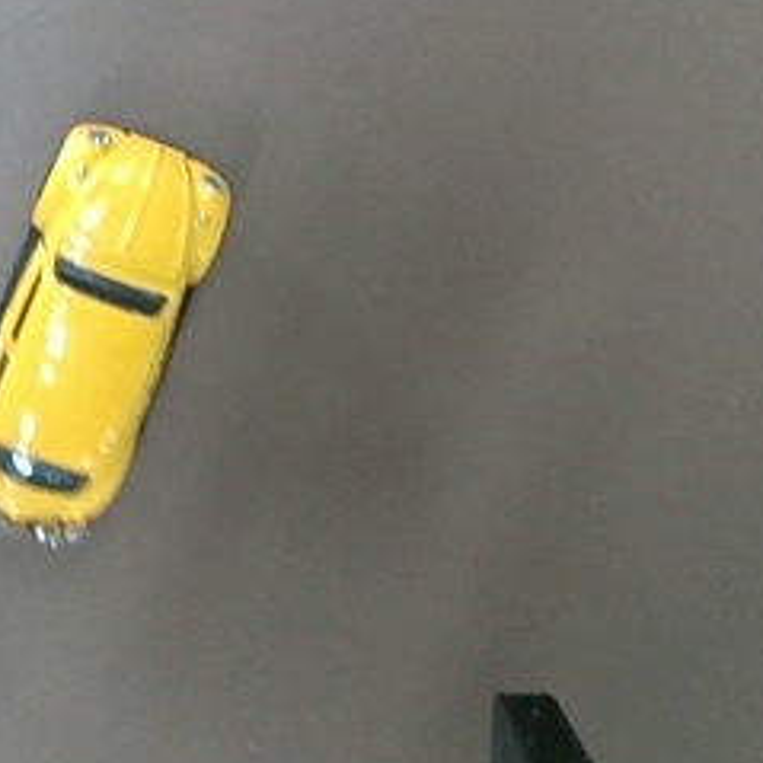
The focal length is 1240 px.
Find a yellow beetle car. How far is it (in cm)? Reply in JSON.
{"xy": [129, 212], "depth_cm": 31.2}
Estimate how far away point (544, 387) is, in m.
0.35
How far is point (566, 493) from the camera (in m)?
0.36
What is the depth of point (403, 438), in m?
0.35
